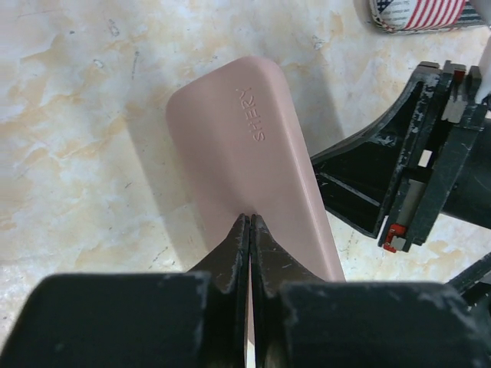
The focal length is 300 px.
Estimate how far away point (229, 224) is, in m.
0.16
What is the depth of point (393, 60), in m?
0.27
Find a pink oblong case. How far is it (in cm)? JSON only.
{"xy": [234, 126], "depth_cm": 13.9}
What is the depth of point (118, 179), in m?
0.20
